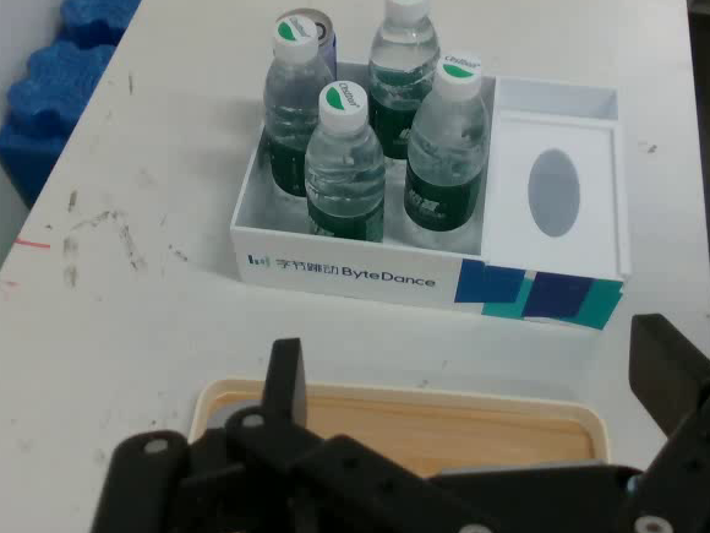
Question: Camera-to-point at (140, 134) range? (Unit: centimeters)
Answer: approximately 71.8 cm

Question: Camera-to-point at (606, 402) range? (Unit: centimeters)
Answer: approximately 56.3 cm

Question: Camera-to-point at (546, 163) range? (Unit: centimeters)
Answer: approximately 59.8 cm

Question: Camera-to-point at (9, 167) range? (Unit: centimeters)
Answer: approximately 85.8 cm

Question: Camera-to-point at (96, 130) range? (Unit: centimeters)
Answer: approximately 72.1 cm

